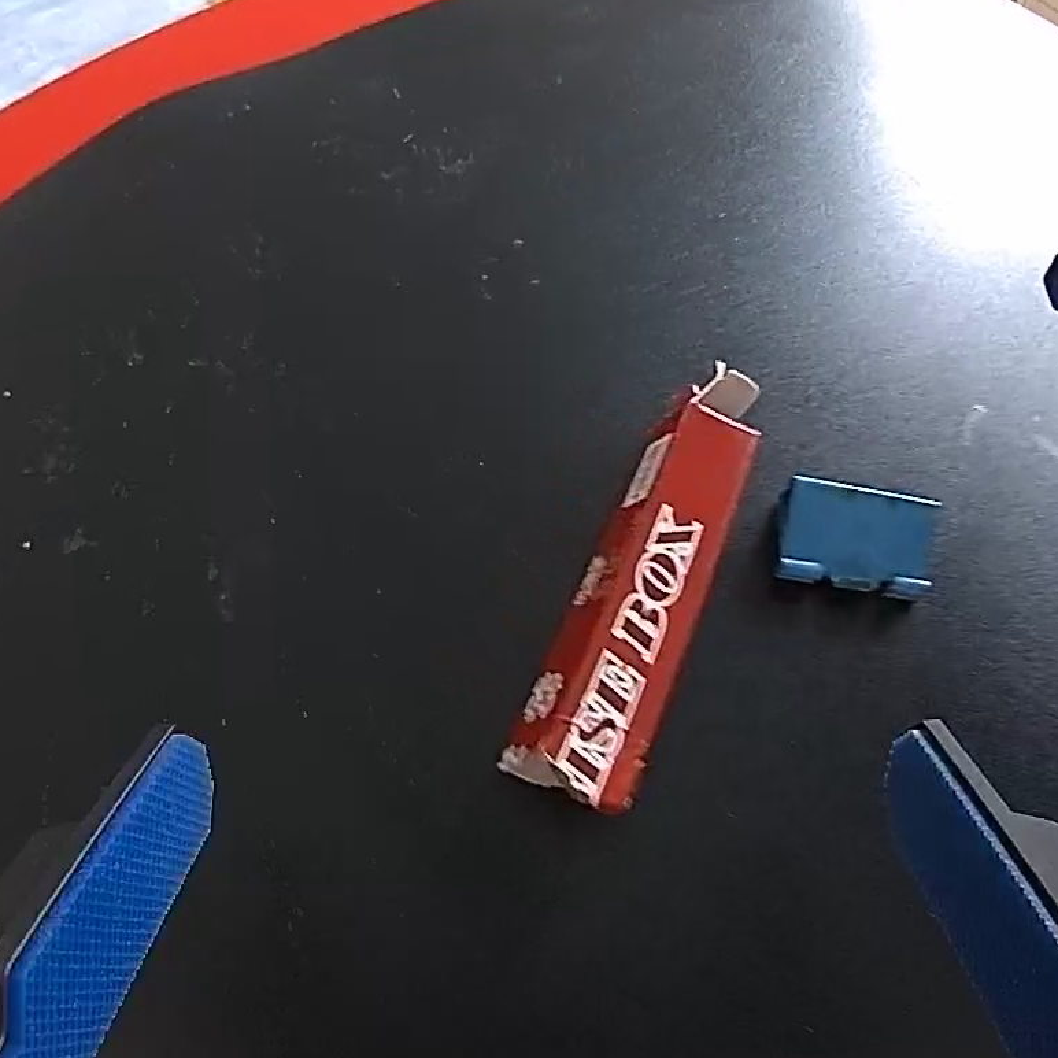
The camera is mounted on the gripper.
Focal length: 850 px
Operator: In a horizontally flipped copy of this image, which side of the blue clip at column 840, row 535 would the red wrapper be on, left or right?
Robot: right
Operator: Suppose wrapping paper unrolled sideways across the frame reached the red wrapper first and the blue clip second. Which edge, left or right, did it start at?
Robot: left
